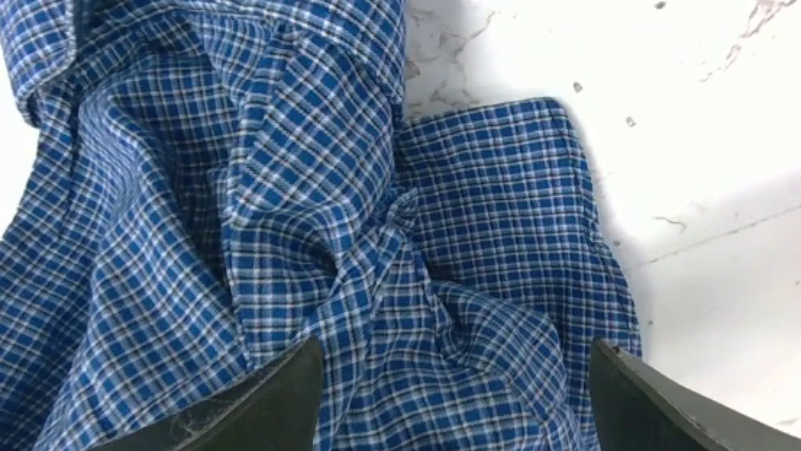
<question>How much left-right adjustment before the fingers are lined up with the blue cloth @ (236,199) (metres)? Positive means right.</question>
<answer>-0.060</answer>
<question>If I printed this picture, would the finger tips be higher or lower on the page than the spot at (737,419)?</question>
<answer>higher</answer>
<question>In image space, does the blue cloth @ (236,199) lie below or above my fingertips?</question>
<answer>above</answer>
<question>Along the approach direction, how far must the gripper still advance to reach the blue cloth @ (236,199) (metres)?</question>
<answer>0.037</answer>
